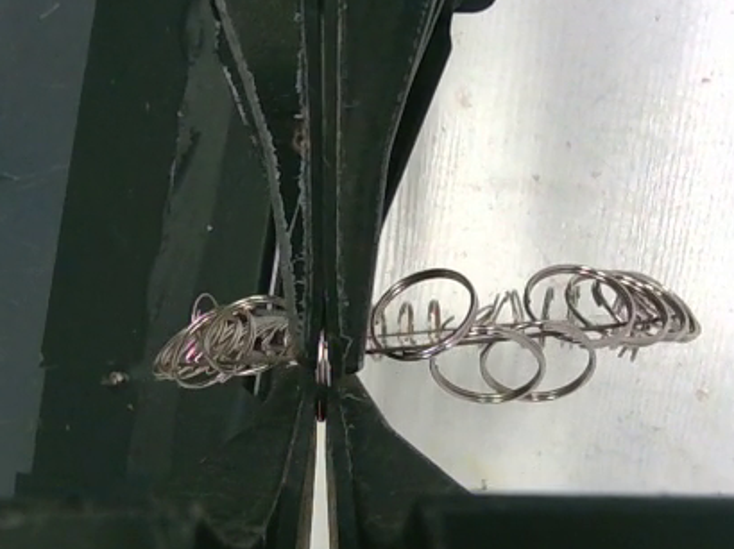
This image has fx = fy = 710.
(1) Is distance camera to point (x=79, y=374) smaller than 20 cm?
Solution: No.
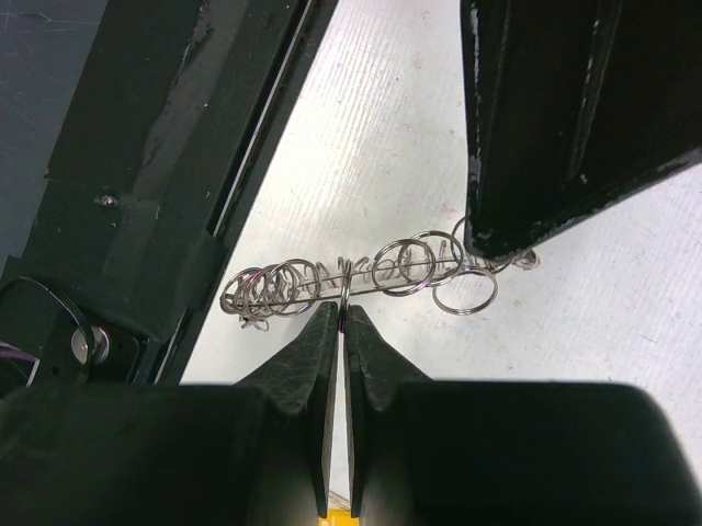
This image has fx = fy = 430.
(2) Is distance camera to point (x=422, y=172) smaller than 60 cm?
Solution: Yes.
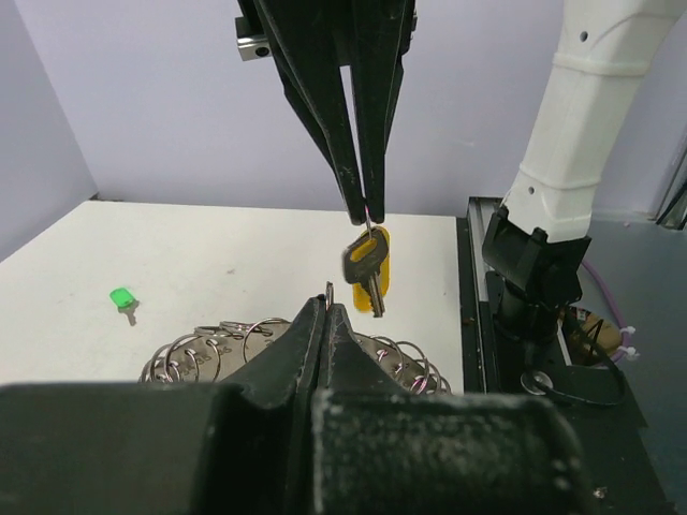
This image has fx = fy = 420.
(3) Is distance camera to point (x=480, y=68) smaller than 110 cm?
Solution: Yes.
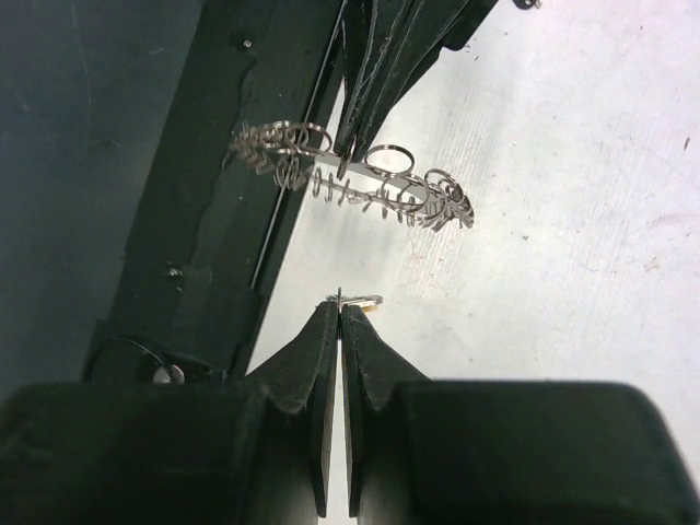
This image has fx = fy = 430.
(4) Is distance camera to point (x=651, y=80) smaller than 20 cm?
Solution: No.
